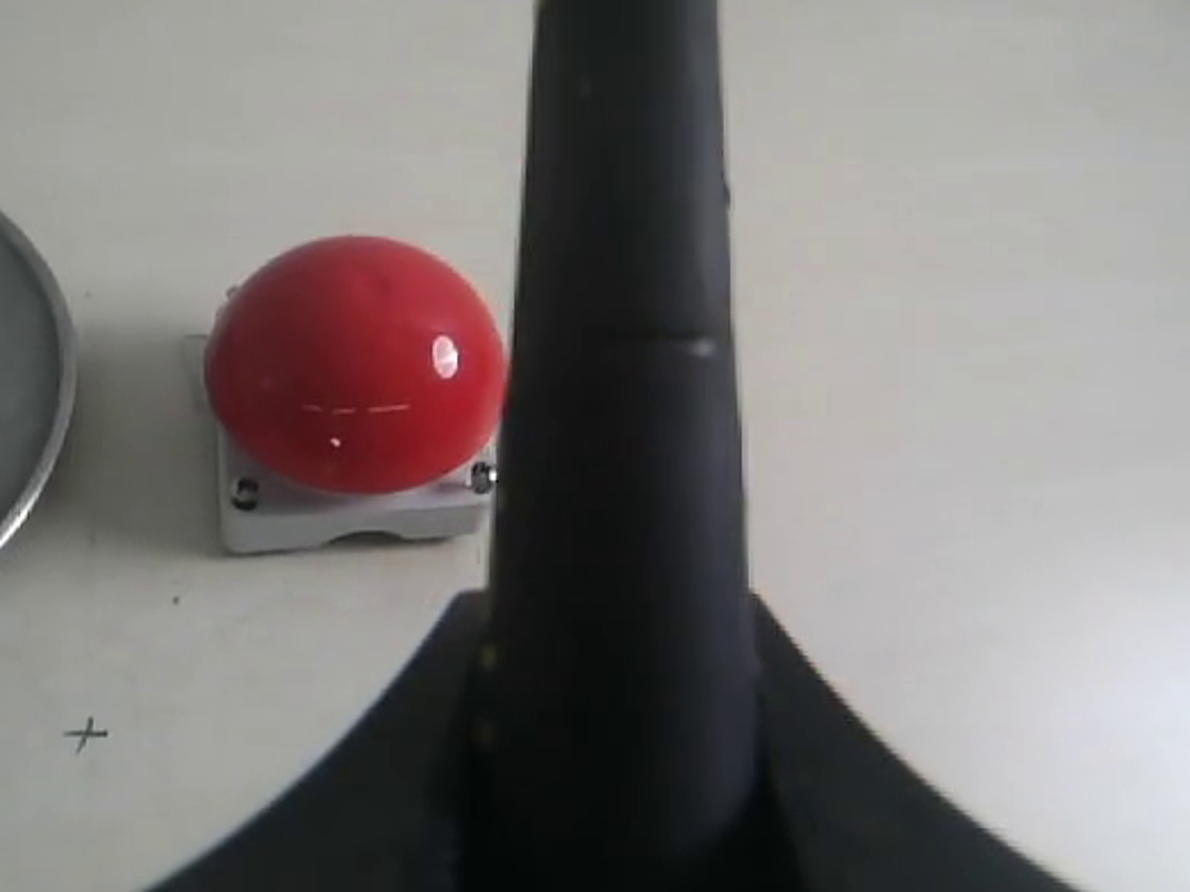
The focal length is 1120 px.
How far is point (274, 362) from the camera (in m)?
0.321
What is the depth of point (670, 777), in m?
0.078
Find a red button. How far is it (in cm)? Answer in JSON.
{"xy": [358, 362], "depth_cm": 31.8}
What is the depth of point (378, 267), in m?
0.332
